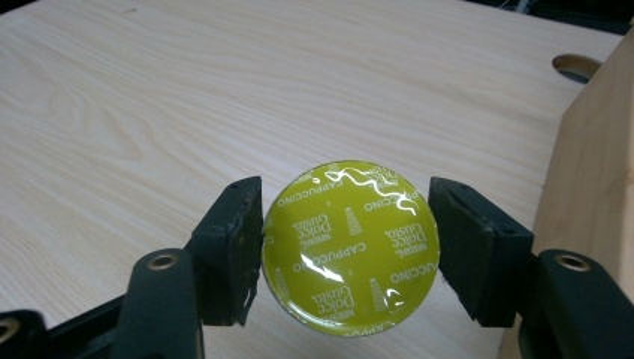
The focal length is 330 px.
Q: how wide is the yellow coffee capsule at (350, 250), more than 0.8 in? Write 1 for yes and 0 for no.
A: 1
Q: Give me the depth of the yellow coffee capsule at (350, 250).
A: Maybe 8.0 cm.
